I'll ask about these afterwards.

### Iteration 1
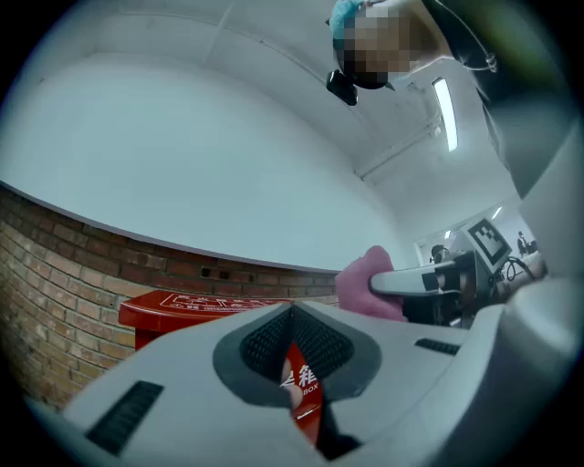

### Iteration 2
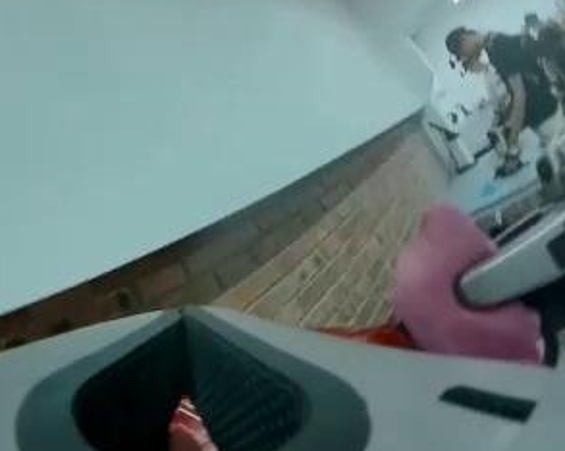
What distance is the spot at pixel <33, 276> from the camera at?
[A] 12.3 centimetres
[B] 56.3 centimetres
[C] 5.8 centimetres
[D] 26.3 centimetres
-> [D] 26.3 centimetres
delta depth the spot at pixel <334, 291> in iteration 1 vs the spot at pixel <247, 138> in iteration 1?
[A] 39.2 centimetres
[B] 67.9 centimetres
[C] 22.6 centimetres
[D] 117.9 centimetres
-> [C] 22.6 centimetres
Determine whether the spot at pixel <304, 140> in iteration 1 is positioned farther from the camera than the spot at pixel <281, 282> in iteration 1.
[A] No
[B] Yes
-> [B] Yes
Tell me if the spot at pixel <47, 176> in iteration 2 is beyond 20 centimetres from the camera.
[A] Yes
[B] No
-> [A] Yes
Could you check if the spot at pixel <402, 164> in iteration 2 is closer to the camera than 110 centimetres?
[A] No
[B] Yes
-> [A] No
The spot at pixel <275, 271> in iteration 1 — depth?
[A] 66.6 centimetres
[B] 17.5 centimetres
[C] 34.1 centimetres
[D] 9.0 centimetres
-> [A] 66.6 centimetres
